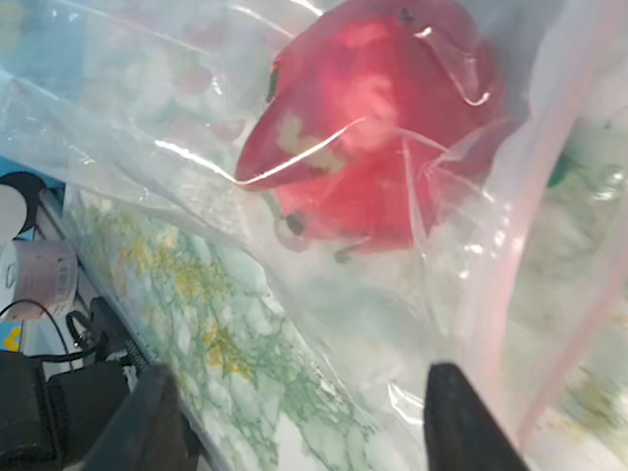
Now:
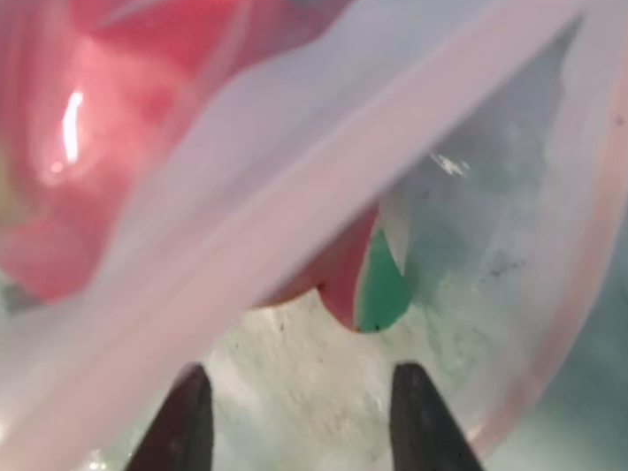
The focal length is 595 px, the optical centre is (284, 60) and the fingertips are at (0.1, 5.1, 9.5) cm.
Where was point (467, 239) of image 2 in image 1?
[591, 117]
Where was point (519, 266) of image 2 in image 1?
[622, 114]
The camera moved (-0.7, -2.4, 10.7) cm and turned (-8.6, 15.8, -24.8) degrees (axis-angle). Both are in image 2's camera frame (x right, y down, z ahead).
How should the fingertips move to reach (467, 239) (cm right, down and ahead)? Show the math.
Same point in image 1: (591, 117)
Lens distortion: small
Corrected for the turn = (591, 117) rotated by (8.6, -15.8, 24.8) degrees = (379, 107)
Parallax in y = 107 - 239 = -132 px
Pixels from centre = 107 - 60 = 47 px
Depth = (focal length · move down - pixels from centre · move ahead) / parallax = (595 · (-2.4) - 47 · 10.7) / (-132) = (-1428 - 502.9) / (-132) = -1930.9 / (-132) = 14.6 cm
Right of the camera ≈ 4.5 cm
Down from the camera ≈ 4.1 cm
Offset = (right, down, depth) - fingertips = (4.5, 4.1, 14.6) - (0.1, 5.1, 9.5) = (4.4, -1.0, 5.1) cm
Between the fingers? no
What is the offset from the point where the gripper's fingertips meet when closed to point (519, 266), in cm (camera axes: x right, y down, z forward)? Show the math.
Same point in image 1: (622, 114)
Lens distortion: small
Corrected for the turn = (622, 114) rotated by (8.6, -15.8, 24.8) degrees = (403, 114)
Parallax in y = 114 - 266 = -152 px
Pixels from centre = 114 - 60 = 54 px
Depth = (focal length · move down - pixels from centre · move ahead) / parallax = (595 · (-2.4) - 54 · 10.7) / (-152) = (-1428 - 577.8) / (-152) = -2005.8 / (-152) = 13.2 cm
Right of the camera ≈ 5.2 cm
Down from the camera ≈ 4.3 cm
Offset = (right, down, depth) - fingertips = (5.2, 4.3, 13.2) - (0.1, 5.1, 9.5) = (5.1, -0.8, 3.7) cm
Between the fingers? no
